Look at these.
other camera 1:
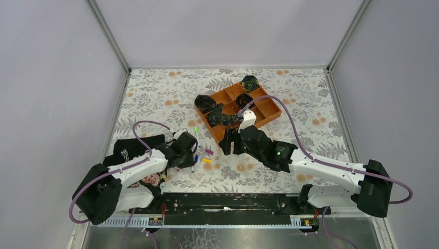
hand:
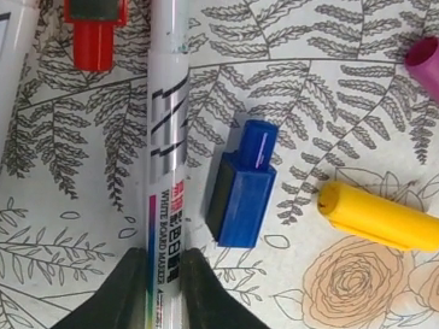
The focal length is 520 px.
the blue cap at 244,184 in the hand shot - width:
1.5 cm
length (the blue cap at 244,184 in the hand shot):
3.4 cm
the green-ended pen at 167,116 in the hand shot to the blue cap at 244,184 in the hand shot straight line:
2.6 cm
